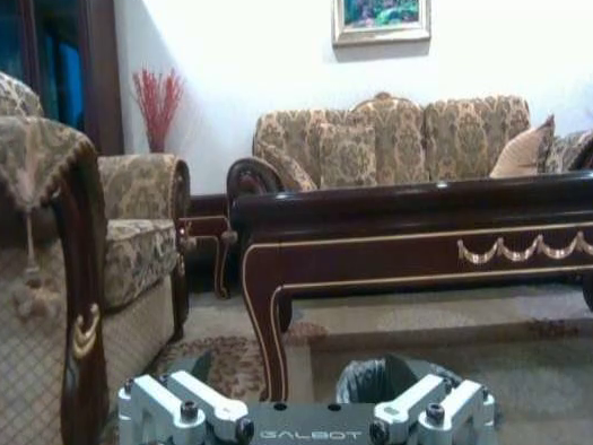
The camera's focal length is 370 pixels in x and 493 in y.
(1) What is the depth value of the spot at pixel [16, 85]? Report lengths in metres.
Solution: 1.552 m
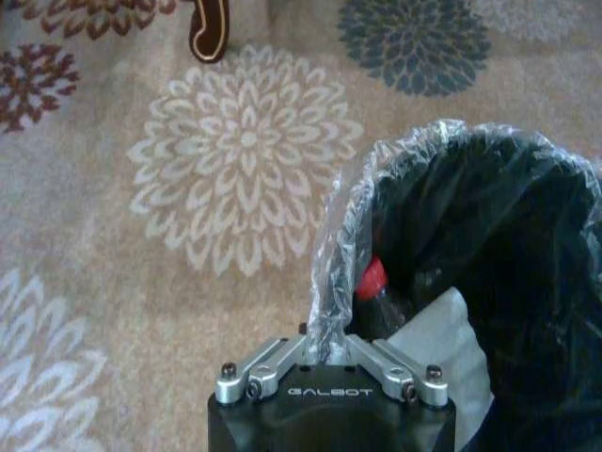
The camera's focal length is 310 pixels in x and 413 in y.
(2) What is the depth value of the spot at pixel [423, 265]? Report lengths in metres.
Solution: 0.272 m
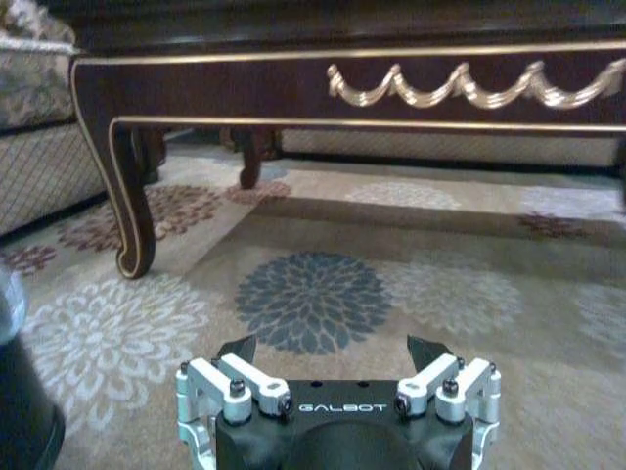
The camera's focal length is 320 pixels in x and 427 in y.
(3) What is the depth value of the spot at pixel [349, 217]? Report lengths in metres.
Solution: 1.152 m
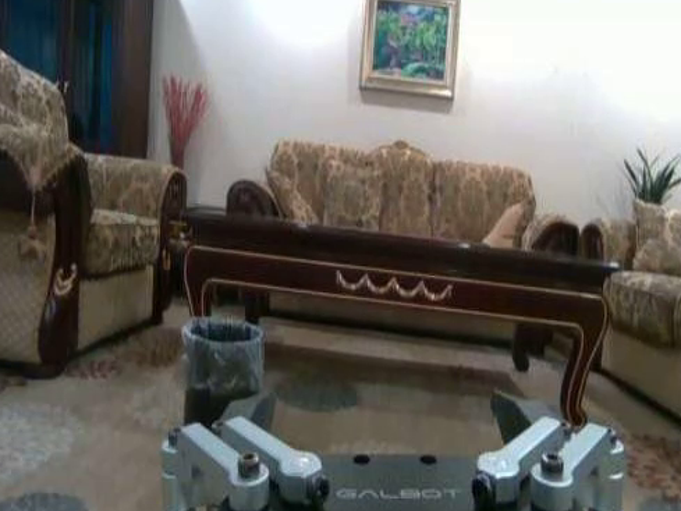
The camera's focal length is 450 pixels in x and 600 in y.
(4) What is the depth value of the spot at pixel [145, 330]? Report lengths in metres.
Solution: 2.367 m
